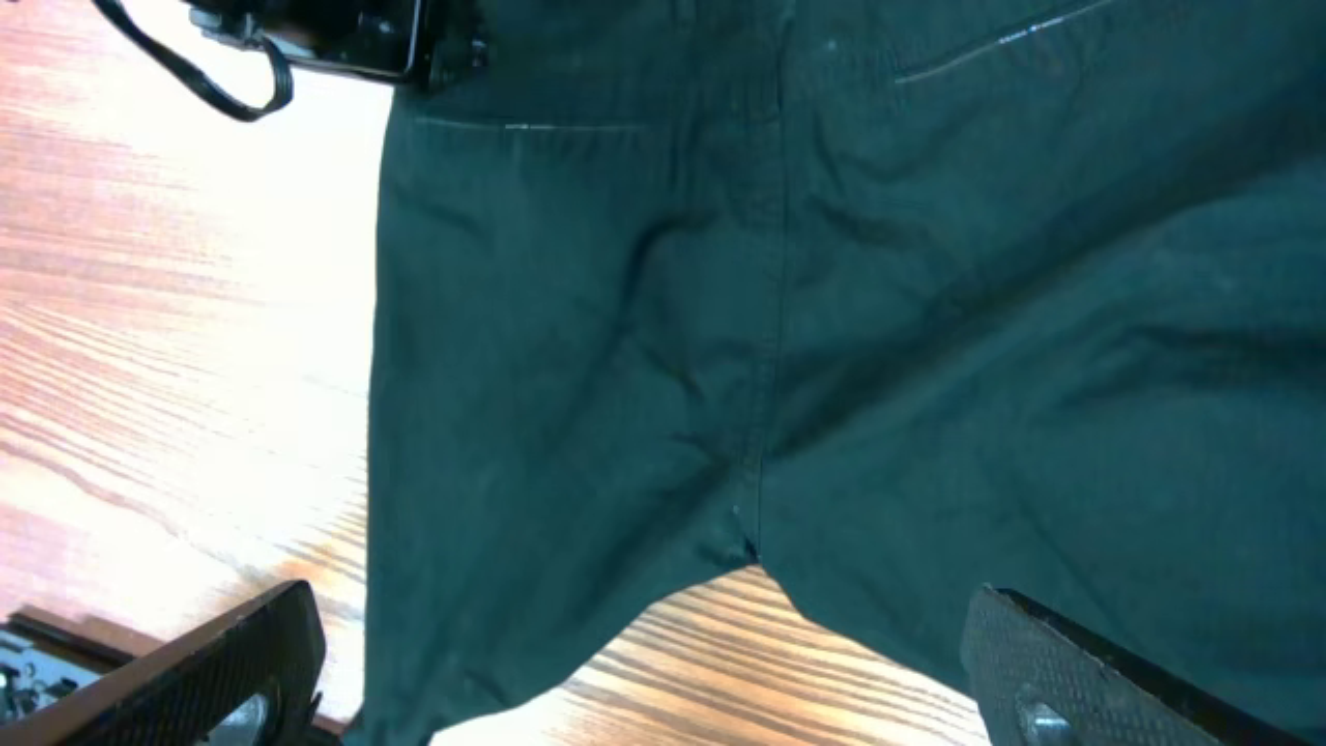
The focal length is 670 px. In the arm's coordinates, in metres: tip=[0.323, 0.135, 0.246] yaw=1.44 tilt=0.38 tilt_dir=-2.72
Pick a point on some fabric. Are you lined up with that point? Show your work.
Fabric: at (854, 266)
Where the gripper would land: (757, 393)
Error right in the image ≈ 0.043 m
Error up in the image ≈ 0.060 m
Image right, in the arm's axes = (cos(yaw), sin(yaw)) = (cos(1.44), sin(1.44)) = (0.130, 0.991)
Image up, in the arm's axes = (-sin(yaw), cos(yaw)) = (-0.991, 0.130)
Move = error right × image right + error up × image up = 0.043 × (0.130, 0.991) + 0.060 × (-0.991, 0.130) = (-0.054, 0.050) m
New position = tip + move = (0.323, 0.135) + (-0.054, 0.050) = (0.269, 0.185) m
Distance to move = √((-0.054)² + 0.050²) = 0.074 m
Lined up (within 0.02 m)? 0.074 ≥ 0.02, so no
